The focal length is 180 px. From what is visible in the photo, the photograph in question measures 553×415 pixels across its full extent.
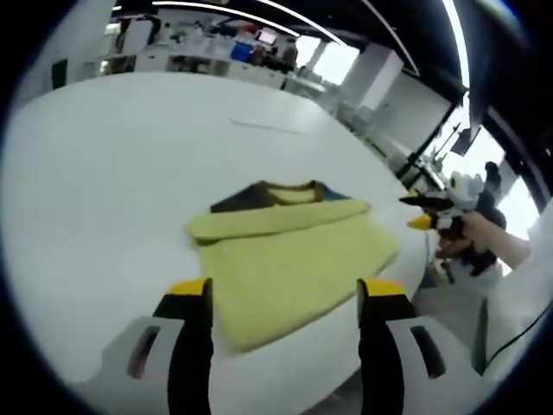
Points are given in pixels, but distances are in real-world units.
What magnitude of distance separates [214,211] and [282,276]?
12.2cm

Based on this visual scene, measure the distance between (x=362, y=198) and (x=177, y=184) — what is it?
421 millimetres

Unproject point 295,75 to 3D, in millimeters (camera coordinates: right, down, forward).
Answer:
(202, -2238, 2662)

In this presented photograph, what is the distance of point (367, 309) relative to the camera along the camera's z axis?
7.1cm

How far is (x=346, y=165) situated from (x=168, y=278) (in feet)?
1.816

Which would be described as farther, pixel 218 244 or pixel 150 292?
pixel 218 244

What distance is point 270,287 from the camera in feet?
0.650

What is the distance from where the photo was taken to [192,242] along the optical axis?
0.644ft

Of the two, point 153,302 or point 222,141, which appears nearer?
point 153,302

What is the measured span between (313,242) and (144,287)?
0.775ft

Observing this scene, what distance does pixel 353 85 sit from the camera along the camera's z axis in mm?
3528

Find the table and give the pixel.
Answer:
[104, 190]

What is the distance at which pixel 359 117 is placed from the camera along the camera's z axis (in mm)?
3159

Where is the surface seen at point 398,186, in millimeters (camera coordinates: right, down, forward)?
(515, -75, 703)

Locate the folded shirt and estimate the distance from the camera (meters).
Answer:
[290, 259], 0.236 meters

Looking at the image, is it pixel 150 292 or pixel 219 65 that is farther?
pixel 219 65

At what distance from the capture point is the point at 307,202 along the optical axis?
0.332m

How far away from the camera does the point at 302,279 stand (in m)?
0.222

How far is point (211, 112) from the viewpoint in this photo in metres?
0.442
